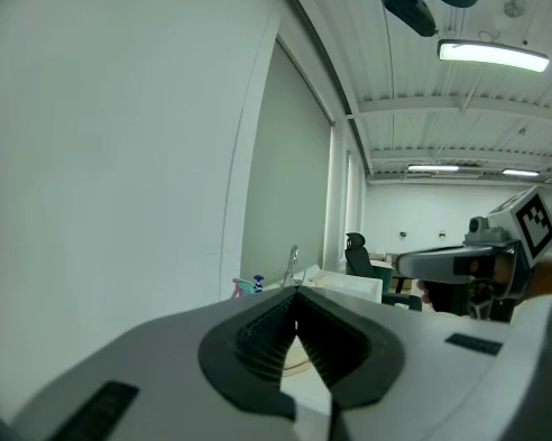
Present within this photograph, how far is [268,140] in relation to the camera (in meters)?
1.000

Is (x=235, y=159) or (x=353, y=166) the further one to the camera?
(x=353, y=166)

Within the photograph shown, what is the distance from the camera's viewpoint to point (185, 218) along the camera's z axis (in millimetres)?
457

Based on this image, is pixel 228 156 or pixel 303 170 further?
pixel 303 170

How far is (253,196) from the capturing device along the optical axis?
0.951 meters

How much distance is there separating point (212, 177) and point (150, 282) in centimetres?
34.6

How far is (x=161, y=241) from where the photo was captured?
0.403 m

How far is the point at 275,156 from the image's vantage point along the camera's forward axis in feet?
3.522

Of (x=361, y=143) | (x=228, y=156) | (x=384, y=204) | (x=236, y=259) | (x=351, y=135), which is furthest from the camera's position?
(x=384, y=204)

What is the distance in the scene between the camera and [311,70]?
119.3 centimetres

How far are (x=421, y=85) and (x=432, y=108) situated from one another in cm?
32.2

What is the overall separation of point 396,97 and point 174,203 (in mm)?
2645

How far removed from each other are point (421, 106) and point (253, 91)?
7.325ft

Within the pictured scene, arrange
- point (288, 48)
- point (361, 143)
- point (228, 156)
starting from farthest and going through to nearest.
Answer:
point (361, 143) > point (288, 48) > point (228, 156)

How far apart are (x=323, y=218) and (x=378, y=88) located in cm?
180.7

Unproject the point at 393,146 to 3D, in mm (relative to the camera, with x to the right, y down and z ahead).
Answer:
(2432, -1529, 2823)

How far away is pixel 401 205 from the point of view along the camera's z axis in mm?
3970

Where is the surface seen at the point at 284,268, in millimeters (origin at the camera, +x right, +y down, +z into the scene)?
(62, 376, 1296)

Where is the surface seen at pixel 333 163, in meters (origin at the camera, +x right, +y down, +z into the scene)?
(0.729, -0.727, 1.984)

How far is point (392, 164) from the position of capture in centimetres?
359.4

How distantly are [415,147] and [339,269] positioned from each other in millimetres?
3048

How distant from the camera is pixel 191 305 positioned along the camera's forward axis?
18.87 inches
